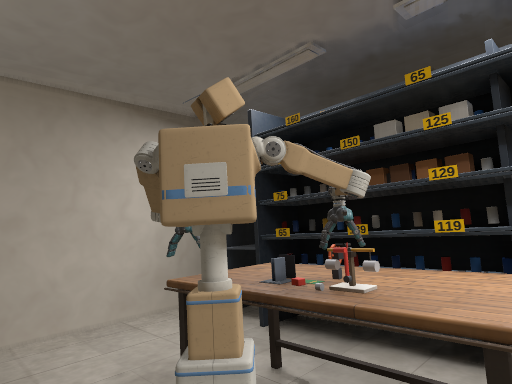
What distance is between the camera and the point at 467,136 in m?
2.841

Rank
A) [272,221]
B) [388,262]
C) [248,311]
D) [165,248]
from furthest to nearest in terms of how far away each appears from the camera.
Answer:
[165,248] → [248,311] → [272,221] → [388,262]

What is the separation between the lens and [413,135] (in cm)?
275.3

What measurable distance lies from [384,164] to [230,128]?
112.63 inches

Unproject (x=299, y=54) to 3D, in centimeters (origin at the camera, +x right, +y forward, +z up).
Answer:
(46.0, 358.7, 145.3)

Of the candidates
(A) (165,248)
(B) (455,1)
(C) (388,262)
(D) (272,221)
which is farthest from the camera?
(A) (165,248)

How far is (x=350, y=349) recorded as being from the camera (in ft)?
9.916

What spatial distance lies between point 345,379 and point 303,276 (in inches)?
39.74

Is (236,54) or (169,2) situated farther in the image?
(236,54)

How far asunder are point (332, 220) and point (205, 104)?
0.797 m

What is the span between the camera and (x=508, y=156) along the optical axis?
249.0 centimetres

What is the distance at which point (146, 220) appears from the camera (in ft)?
15.905

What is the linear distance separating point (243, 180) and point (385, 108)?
2538 mm

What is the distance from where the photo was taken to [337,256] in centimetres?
185.8

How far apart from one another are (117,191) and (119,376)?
2517mm

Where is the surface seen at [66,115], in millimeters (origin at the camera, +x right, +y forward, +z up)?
(-2384, 4272, 962)

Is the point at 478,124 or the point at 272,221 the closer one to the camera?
the point at 478,124

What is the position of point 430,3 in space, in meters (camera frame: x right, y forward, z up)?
(1.470, 2.860, 1.588)

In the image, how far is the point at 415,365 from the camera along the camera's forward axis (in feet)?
8.585

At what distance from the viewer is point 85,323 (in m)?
4.150

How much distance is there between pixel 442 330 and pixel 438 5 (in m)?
3.074

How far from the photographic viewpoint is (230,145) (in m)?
1.187

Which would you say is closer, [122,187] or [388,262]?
[388,262]
